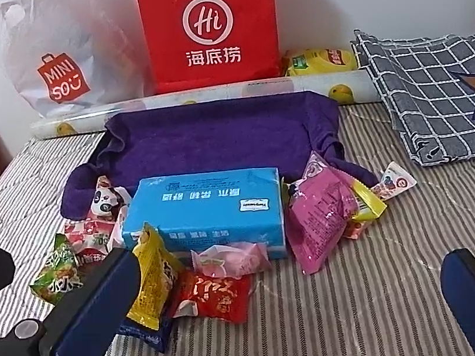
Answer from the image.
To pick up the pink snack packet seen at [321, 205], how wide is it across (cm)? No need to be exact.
Approximately 6 cm.
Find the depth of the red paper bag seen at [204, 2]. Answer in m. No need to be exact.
Approximately 0.54 m.
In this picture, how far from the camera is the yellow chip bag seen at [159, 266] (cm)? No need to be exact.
Approximately 29 cm.
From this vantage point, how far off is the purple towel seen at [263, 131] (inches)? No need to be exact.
Approximately 21 in.
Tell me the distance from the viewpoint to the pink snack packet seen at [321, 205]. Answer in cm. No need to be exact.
Approximately 33 cm.
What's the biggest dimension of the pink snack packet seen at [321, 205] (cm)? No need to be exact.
Approximately 9 cm.
